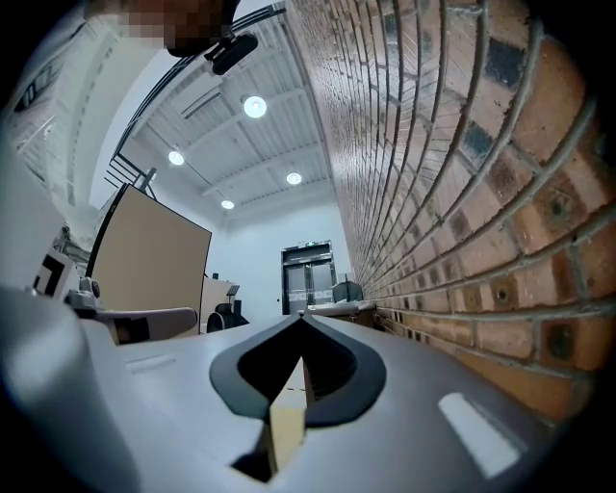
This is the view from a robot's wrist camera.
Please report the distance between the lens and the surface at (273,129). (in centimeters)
379.7

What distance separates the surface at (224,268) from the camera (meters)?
5.751

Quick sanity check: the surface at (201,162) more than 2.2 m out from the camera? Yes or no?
Yes.

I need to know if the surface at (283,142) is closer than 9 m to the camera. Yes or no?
Yes.

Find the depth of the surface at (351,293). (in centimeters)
203.8

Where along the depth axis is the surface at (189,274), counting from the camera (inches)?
41.6

